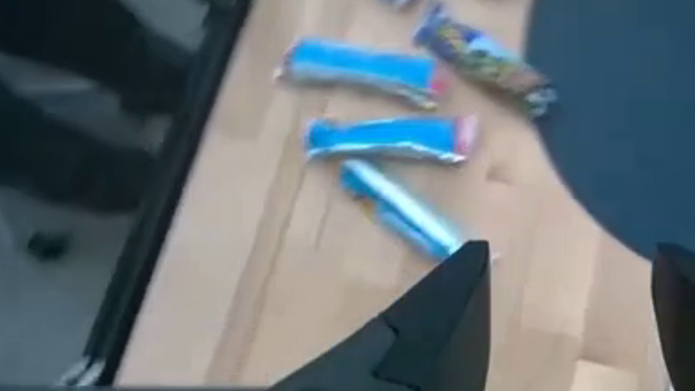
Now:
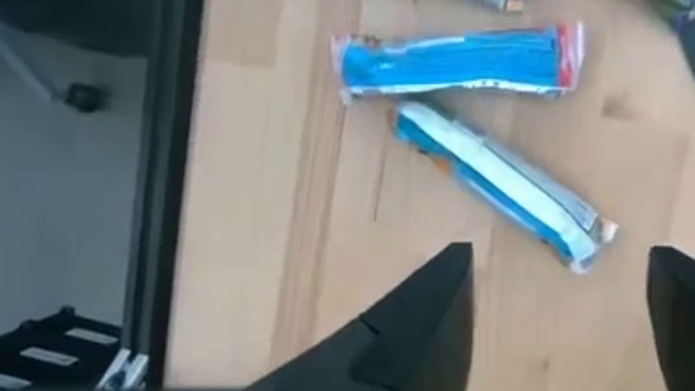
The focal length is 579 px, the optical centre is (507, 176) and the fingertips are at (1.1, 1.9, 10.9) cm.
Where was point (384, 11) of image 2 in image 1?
[341, 106]
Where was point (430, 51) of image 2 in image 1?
[369, 127]
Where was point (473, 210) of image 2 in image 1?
[390, 241]
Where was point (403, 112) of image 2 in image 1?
[348, 165]
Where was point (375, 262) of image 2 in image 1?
[310, 281]
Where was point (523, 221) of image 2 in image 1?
[427, 247]
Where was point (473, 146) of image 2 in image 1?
[395, 190]
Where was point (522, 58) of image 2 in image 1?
[429, 132]
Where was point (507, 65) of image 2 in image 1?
[419, 136]
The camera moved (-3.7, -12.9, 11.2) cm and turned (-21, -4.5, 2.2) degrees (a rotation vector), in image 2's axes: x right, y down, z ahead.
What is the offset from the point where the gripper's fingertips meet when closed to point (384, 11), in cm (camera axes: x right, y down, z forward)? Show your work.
Match in image 1: (341, 106)
Lens distortion: small
With the camera's turn undone = (341, 106) rotated by (21, 4.5, -2.2) degrees = (366, -120)
Disparity in y = -120 − 11 = -131 px
Pixels from centre = -120 − 176 = -296 px
Depth = (focal length × move down − pixels from centre × move ahead) / disparity = (579 × (-12.9) − (-296) × 11.2) / (-131) = (-7469.1 − (-3315.2)) / (-131) = -4153.9 / (-131) = 31.7 cm
Right of the camera = (x − centre x) × depth / focal length = (384 − 507) × 31.7 / 579 = -6.7 cm
Down from the camera = (y − centre y) × depth / focal length = (11 − 176) × 31.7 / 579 = -9.0 cm
Offset = (right, down, depth) − fingertips = (-6.7, -9.0, 31.7) − (1.1, 1.9, 10.9) = (-7.8, -10.9, 20.8) cm
If I closed now, would that point be between the fingertips? no
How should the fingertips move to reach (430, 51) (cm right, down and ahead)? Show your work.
Match in image 1: (369, 127)
Lens distortion: small
With the camera's turn undone = (369, 127) rotated by (21, 4.5, -2.2) degrees = (399, -96)
Disparity in y = -96 − 51 = -147 px
Pixels from centre = -96 − 176 = -272 px
Depth = (focal length × move down − pixels from centre × move ahead) / disparity = (579 × (-12.9) − (-272) × 11.2) / (-147) = (-7469.1 − (-3046.4)) / (-147) = -4422.7 / (-147) = 30.1 cm
Right of the camera = (x − centre x) × depth / focal length = (430 − 507) × 30.1 / 579 = -4.0 cm
Down from the camera = (y − centre y) × depth / focal length = (51 − 176) × 30.1 / 579 = -6.5 cm
Offset = (right, down, depth) − fingertips = (-4.0, -6.5, 30.1) − (1.1, 1.9, 10.9) = (-5.1, -8.4, 19.2) cm
If I closed now, would that point be between the fingertips? no
